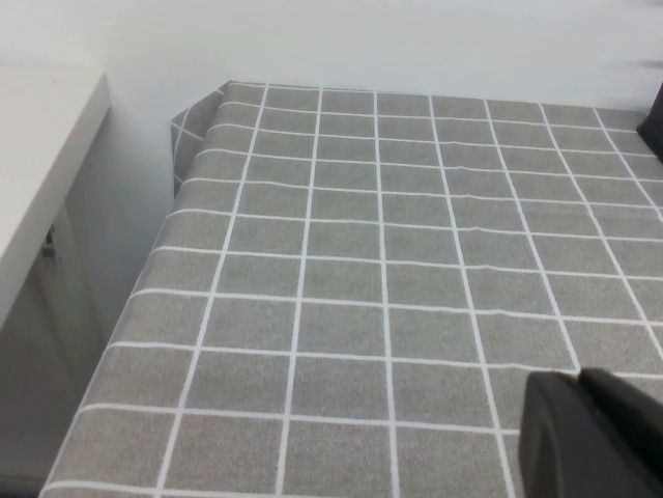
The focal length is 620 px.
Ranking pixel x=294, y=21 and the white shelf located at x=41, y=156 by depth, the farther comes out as pixel x=294, y=21.
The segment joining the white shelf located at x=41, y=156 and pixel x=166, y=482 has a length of 0.275 metres.
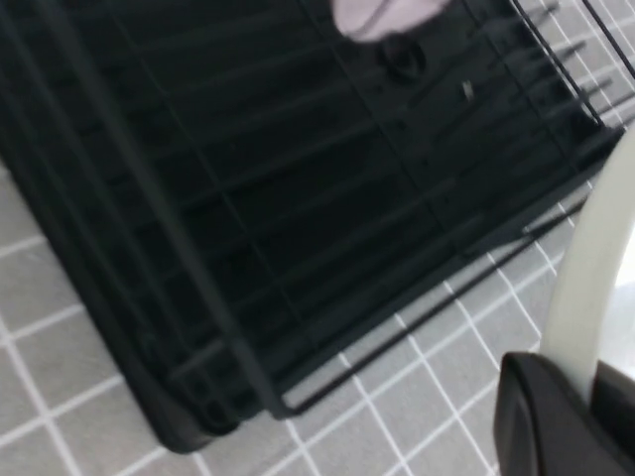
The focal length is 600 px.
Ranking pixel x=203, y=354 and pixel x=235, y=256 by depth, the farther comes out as pixel x=235, y=256.
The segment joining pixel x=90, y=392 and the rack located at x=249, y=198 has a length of 0.127 metres.
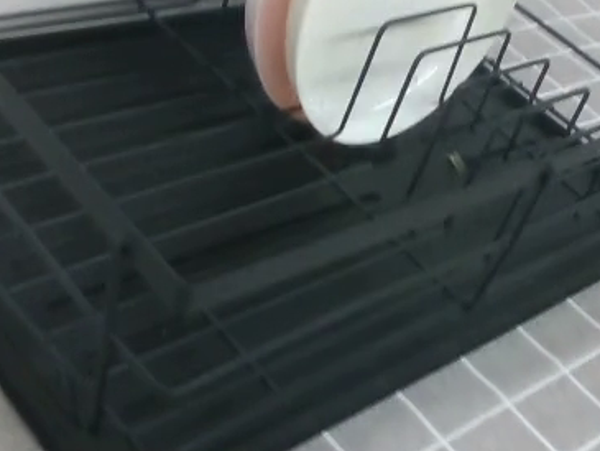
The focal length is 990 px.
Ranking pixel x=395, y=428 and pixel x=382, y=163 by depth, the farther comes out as pixel x=382, y=163.
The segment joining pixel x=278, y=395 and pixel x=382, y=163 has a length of 0.195 metres.
